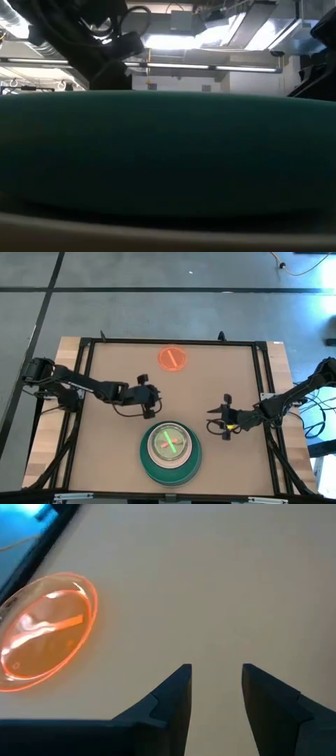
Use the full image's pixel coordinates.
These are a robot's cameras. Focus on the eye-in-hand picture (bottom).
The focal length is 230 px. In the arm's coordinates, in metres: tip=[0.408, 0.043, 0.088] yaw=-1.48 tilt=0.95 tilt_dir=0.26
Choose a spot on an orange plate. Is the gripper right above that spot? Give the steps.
Orange plate: at (37, 630)
Going straight down, the gripper lands at: (235, 719)
Offset right in the picture ≈ -0.233 m
Offset up in the picture ≈ 0.118 m
Picture right, in the arm's axes = (cos(yaw), sin(yaw)) = (cos(-1.48), sin(-1.48)) = (0.091, -0.996)
Picture up, in the arm's axes = (-sin(yaw), cos(yaw)) = (0.996, 0.091)
Move = offset right × picture right + offset up × picture up = -0.233 × (0.091, -0.996) + 0.118 × (0.996, 0.091) = (0.096, 0.243) m
New position = tip + move = (0.408, 0.043) + (0.096, 0.243) = (0.504, 0.286) m
Distance to move = √(0.096² + 0.243²) = 0.261 m
Lined up (within 0.02 m)? 0.261 ≥ 0.02, so no
